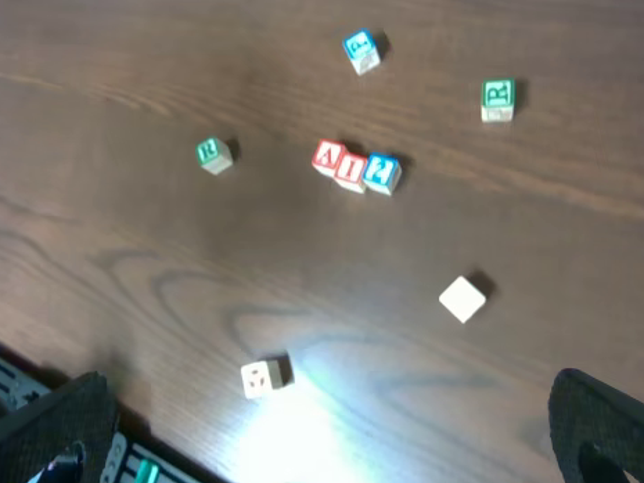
lens-to-point at (x=556, y=129) distance (inches) ... 17.3
which nearer the point at (x=63, y=122) or the point at (x=50, y=429) ... point at (x=50, y=429)
distance from camera to the point at (x=38, y=140) (inches) ... 27.6
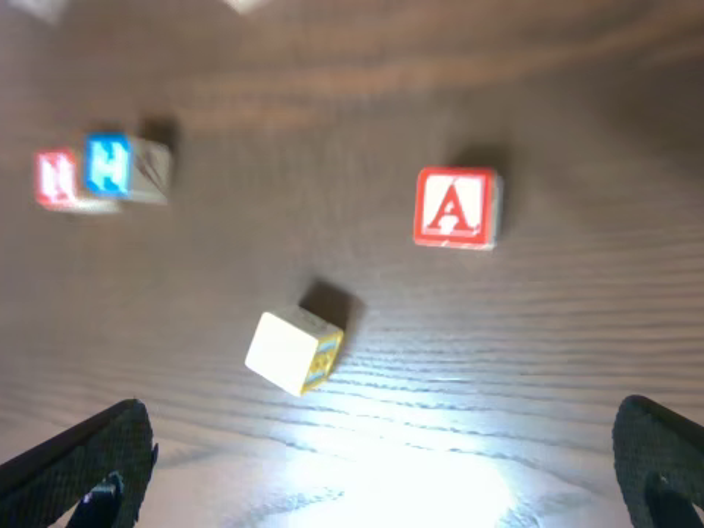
lens-to-point at (x=269, y=52) distance (inches) ... 10.0
which nearer the point at (x=12, y=156) or the point at (x=434, y=229) ... point at (x=434, y=229)
distance from camera to the point at (x=483, y=429) (inches) ... 8.5
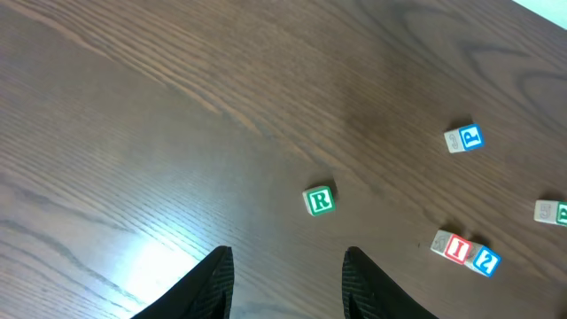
lens-to-point at (x=281, y=47) distance (inches) ... 15.3
distance from camera to the point at (x=182, y=218) (inches) ... 14.4
